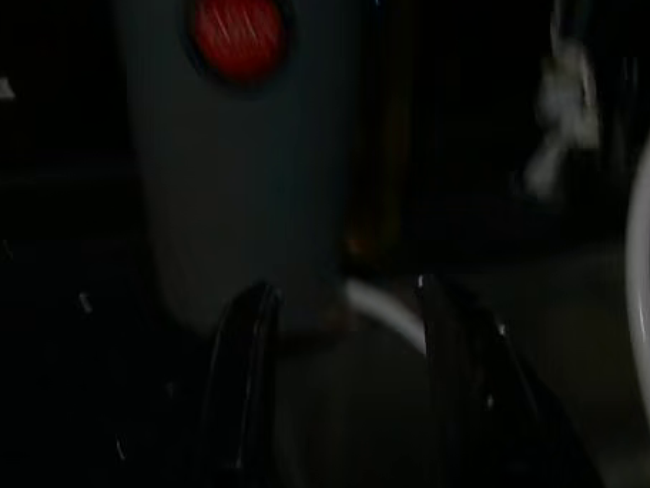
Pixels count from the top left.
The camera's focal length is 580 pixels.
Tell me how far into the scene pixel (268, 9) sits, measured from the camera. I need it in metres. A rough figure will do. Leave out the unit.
0.22
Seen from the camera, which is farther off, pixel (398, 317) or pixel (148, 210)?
pixel (398, 317)
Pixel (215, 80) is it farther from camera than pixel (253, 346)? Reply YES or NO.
YES
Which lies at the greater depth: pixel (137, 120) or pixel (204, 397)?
pixel (137, 120)
